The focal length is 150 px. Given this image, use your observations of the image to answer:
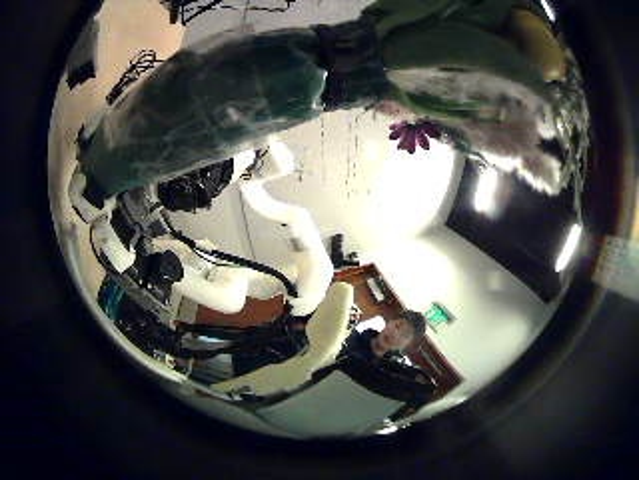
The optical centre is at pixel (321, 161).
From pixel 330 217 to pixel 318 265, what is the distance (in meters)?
1.003

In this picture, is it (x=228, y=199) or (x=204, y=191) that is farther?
(x=228, y=199)

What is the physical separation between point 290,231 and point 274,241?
1.128m

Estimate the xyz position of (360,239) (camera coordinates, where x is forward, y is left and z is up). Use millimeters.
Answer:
(1413, -393, -782)

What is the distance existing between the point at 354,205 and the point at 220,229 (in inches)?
46.90

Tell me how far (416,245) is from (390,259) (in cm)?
46.4

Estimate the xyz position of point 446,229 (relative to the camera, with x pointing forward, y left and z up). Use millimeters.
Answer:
(1767, -1911, -1026)

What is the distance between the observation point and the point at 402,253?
4.913 feet

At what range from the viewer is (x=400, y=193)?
4.567 ft

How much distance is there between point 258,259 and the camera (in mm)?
1233

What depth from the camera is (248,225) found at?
1.140 metres

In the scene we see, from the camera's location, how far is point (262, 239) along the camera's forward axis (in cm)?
119.9

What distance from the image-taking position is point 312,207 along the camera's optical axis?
1195 mm

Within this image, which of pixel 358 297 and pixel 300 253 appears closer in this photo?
pixel 300 253

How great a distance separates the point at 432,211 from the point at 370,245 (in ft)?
3.148

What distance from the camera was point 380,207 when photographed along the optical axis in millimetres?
1367

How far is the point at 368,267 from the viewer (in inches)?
53.94

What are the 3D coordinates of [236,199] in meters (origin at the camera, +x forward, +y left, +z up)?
(1.071, 0.666, -0.289)

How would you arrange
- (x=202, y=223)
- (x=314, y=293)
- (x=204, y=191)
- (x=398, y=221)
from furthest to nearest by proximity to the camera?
(x=398, y=221)
(x=202, y=223)
(x=314, y=293)
(x=204, y=191)

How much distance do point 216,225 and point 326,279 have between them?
4.063 feet

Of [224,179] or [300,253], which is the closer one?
[224,179]

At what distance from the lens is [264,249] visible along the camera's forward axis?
48.17 inches

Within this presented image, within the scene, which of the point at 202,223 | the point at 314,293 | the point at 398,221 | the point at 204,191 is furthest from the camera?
the point at 398,221
